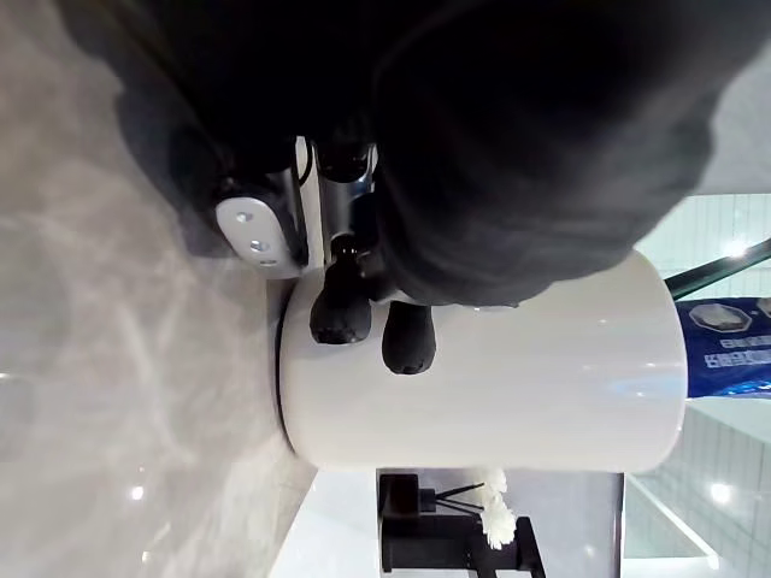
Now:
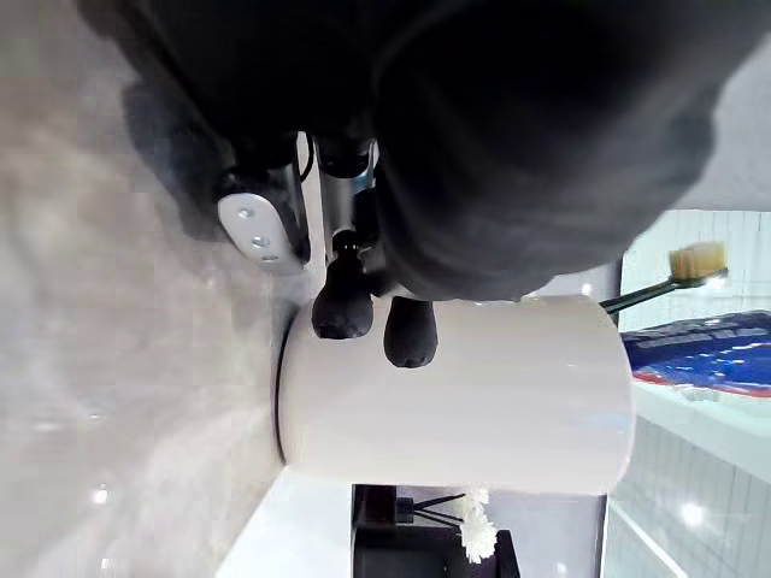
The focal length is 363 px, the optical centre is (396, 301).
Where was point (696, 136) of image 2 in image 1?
on the gripper
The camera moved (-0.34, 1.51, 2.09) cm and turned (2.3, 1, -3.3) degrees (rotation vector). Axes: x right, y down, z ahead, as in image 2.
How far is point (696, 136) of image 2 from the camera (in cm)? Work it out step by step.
Same point in image 1: it moves with the camera, so can't triangulate
Depth ≈ 5.1 cm
